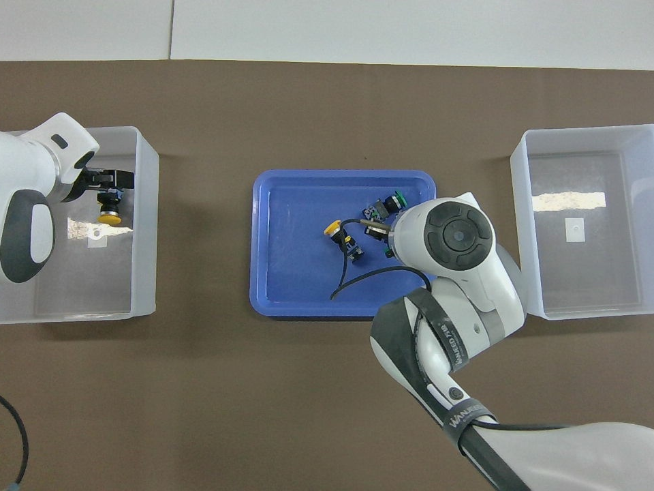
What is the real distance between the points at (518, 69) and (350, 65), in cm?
33.6
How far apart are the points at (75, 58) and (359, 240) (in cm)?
67.8
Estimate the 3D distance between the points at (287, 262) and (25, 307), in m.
0.477
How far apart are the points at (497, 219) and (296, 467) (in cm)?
58.2
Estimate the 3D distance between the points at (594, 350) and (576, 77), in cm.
53.3
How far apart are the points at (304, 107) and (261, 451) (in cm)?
64.7
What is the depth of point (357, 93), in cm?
92.5
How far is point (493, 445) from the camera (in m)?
0.412
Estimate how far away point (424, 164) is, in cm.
89.9
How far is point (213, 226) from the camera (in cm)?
88.5
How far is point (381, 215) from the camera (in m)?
0.859
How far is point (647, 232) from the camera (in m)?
0.869
